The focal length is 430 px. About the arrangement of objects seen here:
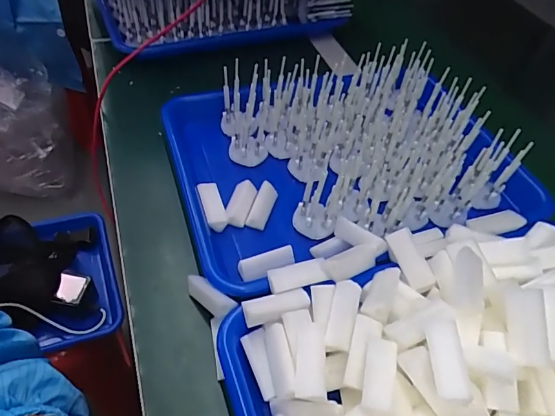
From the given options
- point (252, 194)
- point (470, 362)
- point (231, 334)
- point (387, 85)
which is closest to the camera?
point (470, 362)

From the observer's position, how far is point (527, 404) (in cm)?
27.5

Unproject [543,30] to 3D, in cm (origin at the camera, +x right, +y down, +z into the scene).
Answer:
(71.7, -48.0, 119.0)

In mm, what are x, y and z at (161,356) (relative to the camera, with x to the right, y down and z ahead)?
(-85, 108, 310)

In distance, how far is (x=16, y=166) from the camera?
1.148 meters

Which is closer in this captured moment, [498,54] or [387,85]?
[387,85]

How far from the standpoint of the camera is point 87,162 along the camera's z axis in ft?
3.973

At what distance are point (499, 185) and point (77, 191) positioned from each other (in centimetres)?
112.1

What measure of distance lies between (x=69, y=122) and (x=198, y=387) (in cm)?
112.8

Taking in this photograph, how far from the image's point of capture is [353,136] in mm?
434

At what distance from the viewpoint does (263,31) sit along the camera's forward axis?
0.568 metres

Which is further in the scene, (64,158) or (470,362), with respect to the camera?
(64,158)

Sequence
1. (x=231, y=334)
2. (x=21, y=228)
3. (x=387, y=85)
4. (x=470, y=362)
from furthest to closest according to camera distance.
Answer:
(x=21, y=228)
(x=387, y=85)
(x=231, y=334)
(x=470, y=362)

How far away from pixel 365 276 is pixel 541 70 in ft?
4.309

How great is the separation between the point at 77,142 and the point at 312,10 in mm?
880

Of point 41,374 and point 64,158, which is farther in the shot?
point 64,158

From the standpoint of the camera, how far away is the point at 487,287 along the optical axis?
0.984ft

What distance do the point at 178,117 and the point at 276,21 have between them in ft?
0.844

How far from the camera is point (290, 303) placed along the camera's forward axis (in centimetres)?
30.3

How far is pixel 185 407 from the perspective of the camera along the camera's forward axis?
0.974 ft

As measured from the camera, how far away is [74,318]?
63.2cm

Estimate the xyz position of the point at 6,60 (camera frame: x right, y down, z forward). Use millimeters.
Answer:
(-677, -369, 1052)

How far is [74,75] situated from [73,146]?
0.197 m
